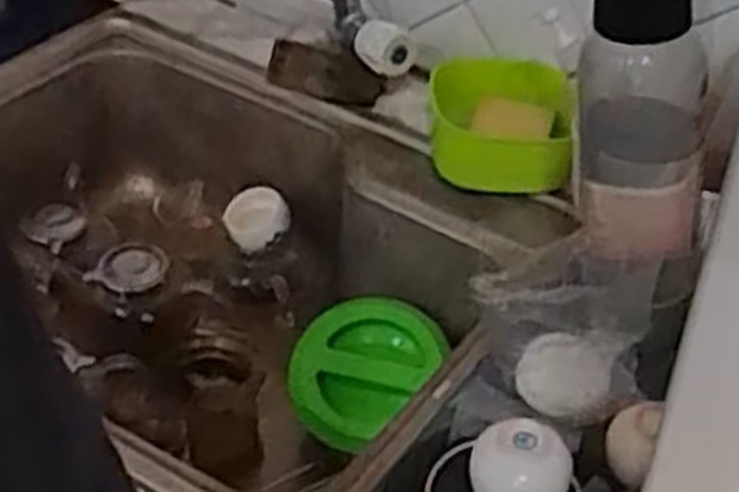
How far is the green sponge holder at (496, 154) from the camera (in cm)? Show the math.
Endpoints: (430, 125), (571, 125)
Actual span ≈ 12.3 cm
Span in the image = 571 − 430 = 141 px
Focal length ≈ 1080 px
Distance = focal length × actual span / span in the image = 1080 × 12.3 / 141 = 94.2 cm
